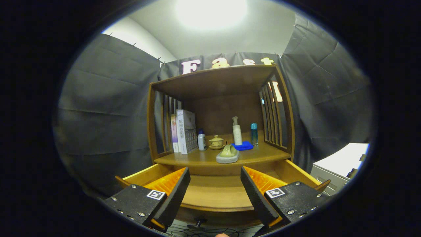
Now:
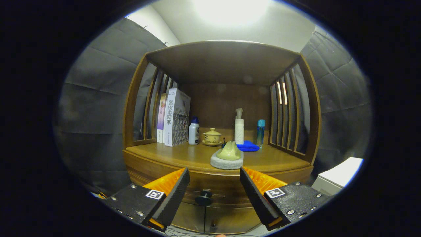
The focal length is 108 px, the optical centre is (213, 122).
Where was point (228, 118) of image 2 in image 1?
[228, 124]
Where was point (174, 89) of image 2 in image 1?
[181, 111]
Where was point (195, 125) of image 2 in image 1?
[202, 135]
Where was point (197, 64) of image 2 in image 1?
[194, 87]
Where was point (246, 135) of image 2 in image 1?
[243, 137]
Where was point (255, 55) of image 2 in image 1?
[238, 74]
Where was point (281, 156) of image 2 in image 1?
[268, 151]
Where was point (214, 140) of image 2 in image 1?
[218, 144]
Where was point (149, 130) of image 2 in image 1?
[167, 144]
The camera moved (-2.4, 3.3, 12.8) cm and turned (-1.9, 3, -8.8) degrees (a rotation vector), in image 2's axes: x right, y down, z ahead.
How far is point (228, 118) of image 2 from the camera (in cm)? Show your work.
In image 1: (228, 124)
Lens distortion: small
Without the rotation = (228, 124) rotated by (1.9, -3, 8.8) degrees = (222, 122)
Parallax in x = 222 − 228 = -6 px, too small to triangulate
Depth ≈ 54.5 cm
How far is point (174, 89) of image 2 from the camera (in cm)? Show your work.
In image 1: (181, 111)
Lens distortion: too large to triangulate
Depth ≈ 37.2 cm
